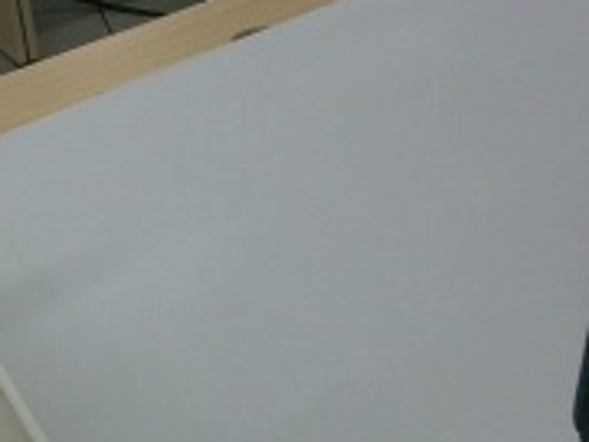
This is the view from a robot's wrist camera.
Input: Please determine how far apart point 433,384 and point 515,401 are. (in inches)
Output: 1.2 in
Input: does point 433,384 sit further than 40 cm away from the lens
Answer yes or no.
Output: no
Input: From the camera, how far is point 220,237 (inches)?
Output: 13.9 in
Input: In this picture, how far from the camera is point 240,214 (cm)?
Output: 36.8 cm
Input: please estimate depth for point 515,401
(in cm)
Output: 29.5 cm
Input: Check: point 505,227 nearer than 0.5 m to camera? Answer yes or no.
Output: yes
